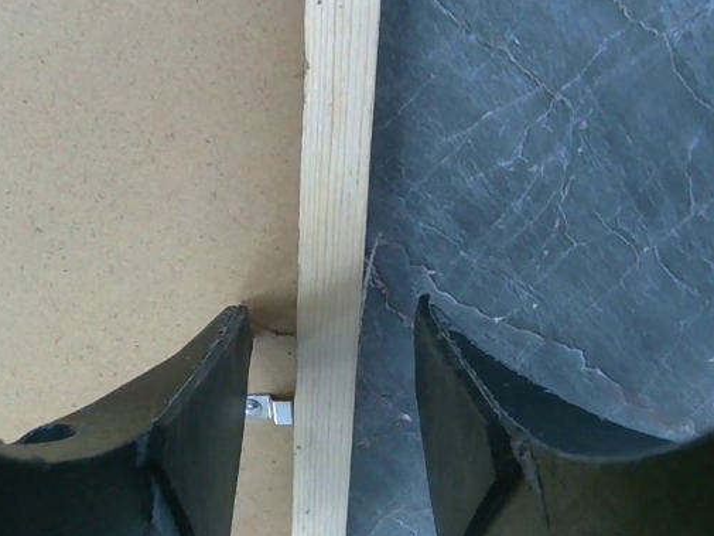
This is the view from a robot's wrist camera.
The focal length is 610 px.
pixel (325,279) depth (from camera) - 144 mm
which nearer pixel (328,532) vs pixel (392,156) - Pixel (392,156)
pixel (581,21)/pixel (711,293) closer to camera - Pixel (581,21)
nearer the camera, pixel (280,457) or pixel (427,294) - Pixel (427,294)
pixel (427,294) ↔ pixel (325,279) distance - 25 mm
